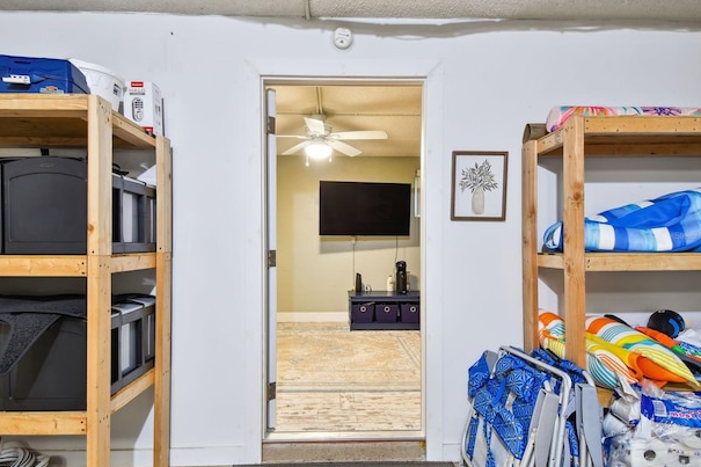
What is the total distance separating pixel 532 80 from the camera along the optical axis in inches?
80.4

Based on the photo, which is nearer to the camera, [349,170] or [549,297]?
[549,297]

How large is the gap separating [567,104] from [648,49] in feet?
1.64

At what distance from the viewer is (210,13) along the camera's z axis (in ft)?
6.47

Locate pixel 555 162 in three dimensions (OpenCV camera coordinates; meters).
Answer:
(1.03, -0.36, 2.04)

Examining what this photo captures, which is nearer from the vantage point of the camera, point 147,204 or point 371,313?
point 147,204

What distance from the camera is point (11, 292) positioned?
74.9 inches

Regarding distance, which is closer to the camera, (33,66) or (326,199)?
(33,66)

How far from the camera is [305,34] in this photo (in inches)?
79.0

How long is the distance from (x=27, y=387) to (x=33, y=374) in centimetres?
5

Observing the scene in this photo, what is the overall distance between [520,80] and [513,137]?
0.29 m

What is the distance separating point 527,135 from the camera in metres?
1.97

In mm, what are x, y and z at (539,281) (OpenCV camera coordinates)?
(959, 242, 2053)

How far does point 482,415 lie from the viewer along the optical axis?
5.83 feet

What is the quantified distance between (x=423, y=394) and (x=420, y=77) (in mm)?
1607

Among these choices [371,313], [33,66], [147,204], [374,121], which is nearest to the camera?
[33,66]

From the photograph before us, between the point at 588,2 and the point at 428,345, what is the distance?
5.89ft

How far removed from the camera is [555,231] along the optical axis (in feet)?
5.81

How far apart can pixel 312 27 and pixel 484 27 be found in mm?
867

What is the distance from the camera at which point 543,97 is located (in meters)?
2.04

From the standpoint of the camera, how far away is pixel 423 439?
2.03 metres

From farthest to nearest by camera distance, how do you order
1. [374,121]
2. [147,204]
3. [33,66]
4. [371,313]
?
1. [371,313]
2. [374,121]
3. [147,204]
4. [33,66]

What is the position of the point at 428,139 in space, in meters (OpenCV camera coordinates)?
(0.39, -0.47, 2.03)
